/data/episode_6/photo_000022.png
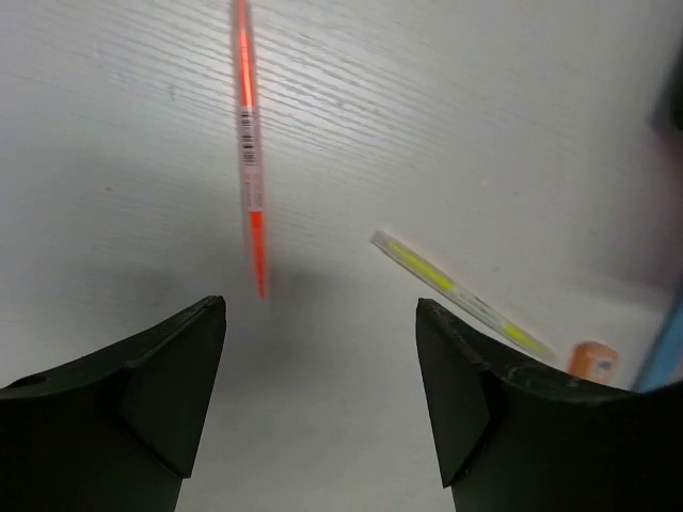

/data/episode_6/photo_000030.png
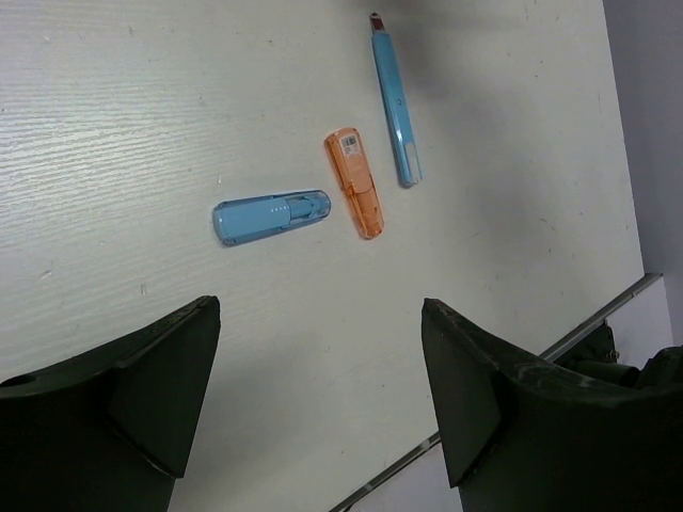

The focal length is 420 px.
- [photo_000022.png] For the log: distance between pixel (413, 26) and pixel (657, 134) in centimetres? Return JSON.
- {"estimate_cm": 17.2}
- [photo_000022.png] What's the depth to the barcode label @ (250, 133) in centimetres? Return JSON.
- {"estimate_cm": 20.0}
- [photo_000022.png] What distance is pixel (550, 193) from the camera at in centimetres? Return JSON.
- {"estimate_cm": 24.7}
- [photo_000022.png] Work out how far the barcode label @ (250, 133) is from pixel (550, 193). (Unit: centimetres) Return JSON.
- {"estimate_cm": 17.6}
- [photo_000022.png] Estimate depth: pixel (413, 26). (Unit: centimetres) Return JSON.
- {"estimate_cm": 20.4}
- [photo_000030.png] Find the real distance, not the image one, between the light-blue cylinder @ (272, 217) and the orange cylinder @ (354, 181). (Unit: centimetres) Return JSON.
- {"estimate_cm": 7.4}
